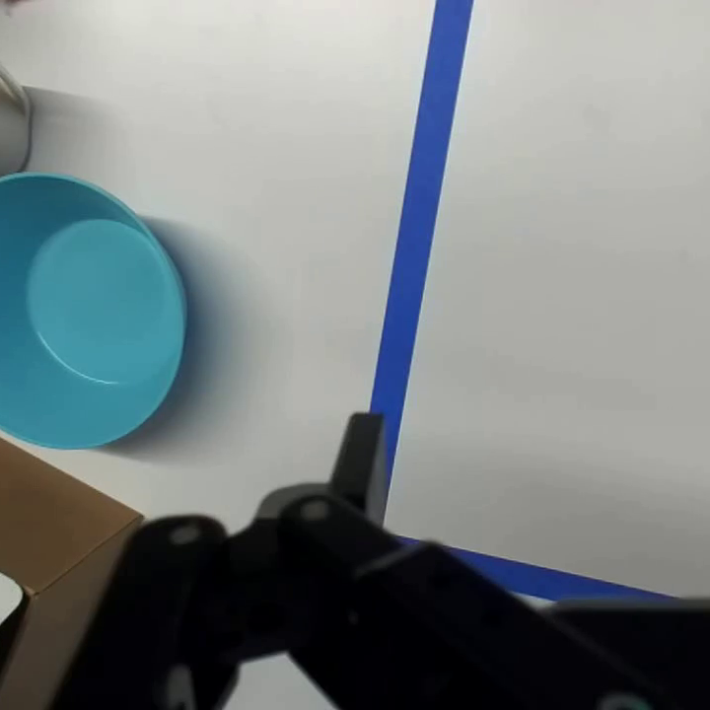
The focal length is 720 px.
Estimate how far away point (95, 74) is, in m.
0.488
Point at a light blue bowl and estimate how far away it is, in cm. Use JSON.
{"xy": [55, 294], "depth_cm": 50.8}
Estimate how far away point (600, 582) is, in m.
0.507
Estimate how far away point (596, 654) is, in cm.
7.7
